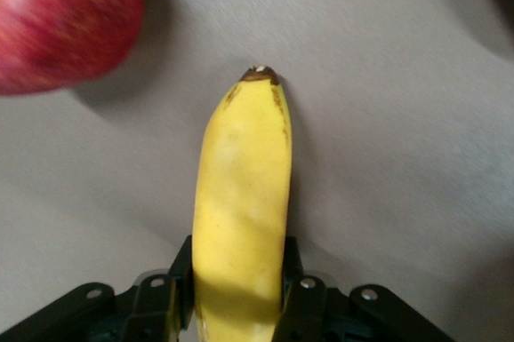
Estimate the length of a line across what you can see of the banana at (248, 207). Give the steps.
Actual span ≈ 3.5 cm
Endpoints: (195, 203), (286, 210)
Span in pixels = sqrt((286 - 195)^2 + (210 - 203)^2) = 91 px
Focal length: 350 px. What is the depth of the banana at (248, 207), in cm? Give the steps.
Distance = focal length * actual span / span in pixels = 350 * 3.5 / 91 = 13.5 cm
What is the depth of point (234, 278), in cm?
12.7
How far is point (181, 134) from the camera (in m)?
0.16
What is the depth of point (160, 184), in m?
0.17
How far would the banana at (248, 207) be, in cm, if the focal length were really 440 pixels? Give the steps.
Distance = focal length * actual span / span in pixels = 440 * 3.5 / 91 = 16.9 cm
